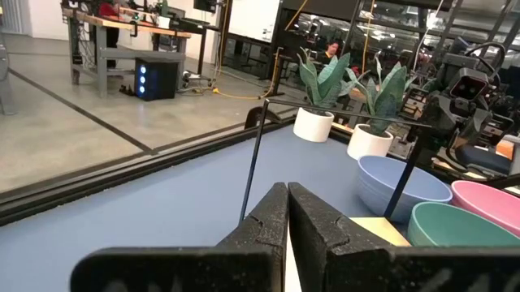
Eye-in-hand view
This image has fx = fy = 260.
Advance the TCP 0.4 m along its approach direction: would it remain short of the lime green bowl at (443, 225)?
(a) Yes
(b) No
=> b
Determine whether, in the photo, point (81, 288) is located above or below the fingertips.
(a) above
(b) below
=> b
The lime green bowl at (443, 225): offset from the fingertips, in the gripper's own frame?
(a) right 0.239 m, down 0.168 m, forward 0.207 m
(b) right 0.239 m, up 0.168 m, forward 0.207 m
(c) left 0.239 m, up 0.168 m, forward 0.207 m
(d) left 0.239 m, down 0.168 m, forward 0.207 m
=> a
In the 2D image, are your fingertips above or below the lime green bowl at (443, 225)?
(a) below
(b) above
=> b
